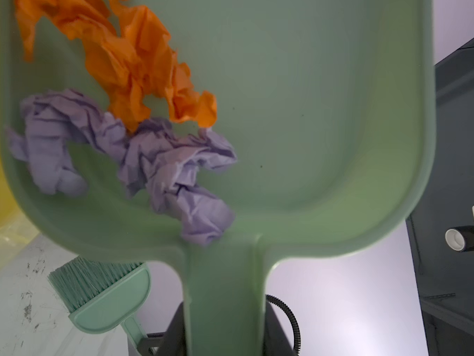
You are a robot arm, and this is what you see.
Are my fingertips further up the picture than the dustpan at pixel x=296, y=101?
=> No.
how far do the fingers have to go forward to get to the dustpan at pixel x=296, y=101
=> 37 mm.
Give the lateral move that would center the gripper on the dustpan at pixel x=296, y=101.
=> Right by 29 mm.
